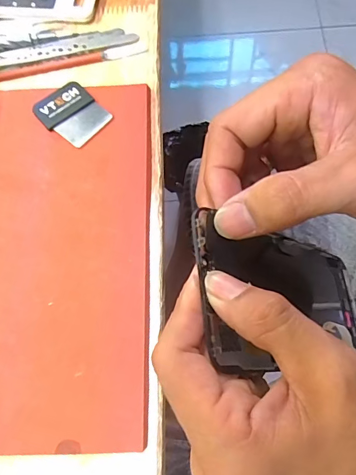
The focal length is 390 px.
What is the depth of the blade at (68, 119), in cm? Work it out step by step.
Edges: (50, 93), (94, 136)
Real span ≈ 4.4 cm
Apparent span = √((94 - 50)² + (136 - 93)²) = 62 px
Distance from the camera = focal length · real span / apparent span = 390 · 4.4 / 62 = 27.7 cm
